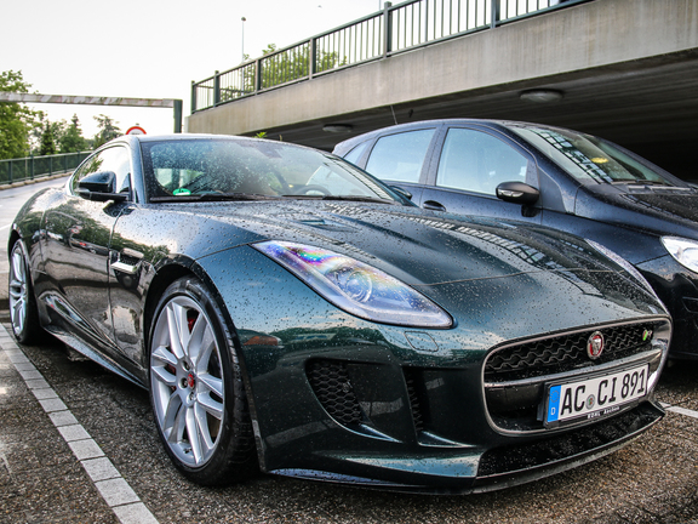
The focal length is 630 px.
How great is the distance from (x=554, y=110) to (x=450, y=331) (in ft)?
39.3

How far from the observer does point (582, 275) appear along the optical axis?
2.21 meters

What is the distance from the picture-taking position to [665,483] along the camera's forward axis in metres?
2.12

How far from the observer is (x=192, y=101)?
23.4m

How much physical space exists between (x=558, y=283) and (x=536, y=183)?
6.42ft

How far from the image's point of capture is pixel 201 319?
2115 millimetres

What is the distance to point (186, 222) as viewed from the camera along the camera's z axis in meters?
2.39

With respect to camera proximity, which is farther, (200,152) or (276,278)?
(200,152)

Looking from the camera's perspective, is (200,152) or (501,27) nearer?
(200,152)

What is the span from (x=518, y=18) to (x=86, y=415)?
9.65m

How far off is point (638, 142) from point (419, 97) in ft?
23.7

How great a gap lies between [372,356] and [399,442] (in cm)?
25

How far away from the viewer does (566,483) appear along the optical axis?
6.92 feet

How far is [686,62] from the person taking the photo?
878cm

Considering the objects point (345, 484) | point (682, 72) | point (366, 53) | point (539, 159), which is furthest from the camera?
point (366, 53)

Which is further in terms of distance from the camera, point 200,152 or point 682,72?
point 682,72

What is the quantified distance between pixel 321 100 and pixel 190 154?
13.1 m

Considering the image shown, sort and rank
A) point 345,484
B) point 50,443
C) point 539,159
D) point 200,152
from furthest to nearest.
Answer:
point 539,159 > point 200,152 > point 50,443 > point 345,484

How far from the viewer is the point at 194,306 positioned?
2.13 metres

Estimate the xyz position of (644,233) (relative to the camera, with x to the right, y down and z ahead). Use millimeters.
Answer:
(1580, -153, 3371)

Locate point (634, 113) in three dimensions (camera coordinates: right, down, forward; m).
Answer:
(5.68, -2.95, 12.53)

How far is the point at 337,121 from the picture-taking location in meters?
16.0

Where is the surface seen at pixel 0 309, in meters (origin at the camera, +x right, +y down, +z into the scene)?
(-3.08, 0.42, 5.59)
